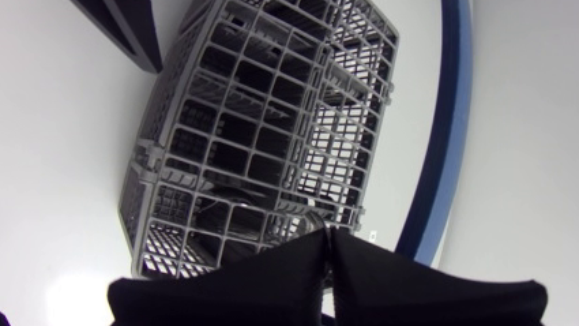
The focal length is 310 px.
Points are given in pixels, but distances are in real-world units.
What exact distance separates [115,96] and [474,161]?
2.134ft

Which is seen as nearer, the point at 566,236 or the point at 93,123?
the point at 93,123

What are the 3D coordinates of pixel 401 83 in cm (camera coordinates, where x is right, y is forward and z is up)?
(16.8, 44.0, 12.1)

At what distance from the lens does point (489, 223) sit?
52.7cm

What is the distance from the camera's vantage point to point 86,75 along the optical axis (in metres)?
0.20

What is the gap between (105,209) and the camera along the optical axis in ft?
0.73

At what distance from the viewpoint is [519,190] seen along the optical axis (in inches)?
19.15

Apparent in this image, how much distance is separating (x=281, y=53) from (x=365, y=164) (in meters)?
0.10

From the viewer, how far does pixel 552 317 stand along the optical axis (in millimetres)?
366

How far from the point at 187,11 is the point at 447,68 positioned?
0.743ft

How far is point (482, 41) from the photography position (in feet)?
1.97

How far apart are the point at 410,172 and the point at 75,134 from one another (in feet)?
1.50

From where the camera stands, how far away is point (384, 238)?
450 millimetres

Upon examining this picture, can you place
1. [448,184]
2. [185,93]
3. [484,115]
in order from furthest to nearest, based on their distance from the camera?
[484,115]
[185,93]
[448,184]

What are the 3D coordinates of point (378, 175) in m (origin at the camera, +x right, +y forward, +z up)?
(0.124, 0.425, -0.018)

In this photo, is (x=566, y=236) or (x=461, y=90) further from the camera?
(x=566, y=236)

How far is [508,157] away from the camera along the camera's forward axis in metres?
0.52

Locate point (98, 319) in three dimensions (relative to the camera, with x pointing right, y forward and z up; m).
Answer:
(-0.179, 0.217, -0.141)

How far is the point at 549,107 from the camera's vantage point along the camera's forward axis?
454 mm

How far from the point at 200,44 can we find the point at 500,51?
2.290 ft

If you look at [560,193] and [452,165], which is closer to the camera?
[452,165]

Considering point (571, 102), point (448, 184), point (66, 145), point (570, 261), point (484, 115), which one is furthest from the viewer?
point (484, 115)

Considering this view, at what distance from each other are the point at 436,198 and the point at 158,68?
0.10 m
